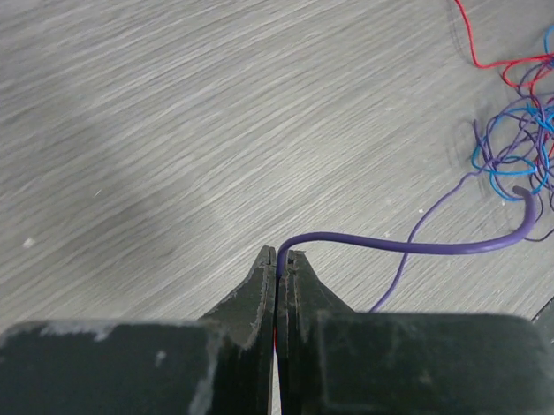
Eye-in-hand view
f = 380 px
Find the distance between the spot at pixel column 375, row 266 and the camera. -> ~265 millimeters
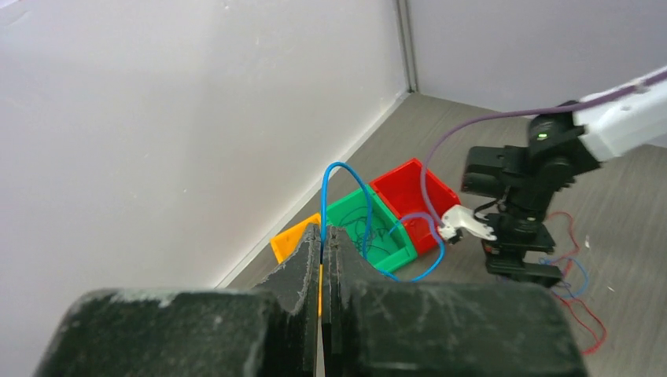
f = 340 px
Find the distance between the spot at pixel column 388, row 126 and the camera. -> ~967 millimeters
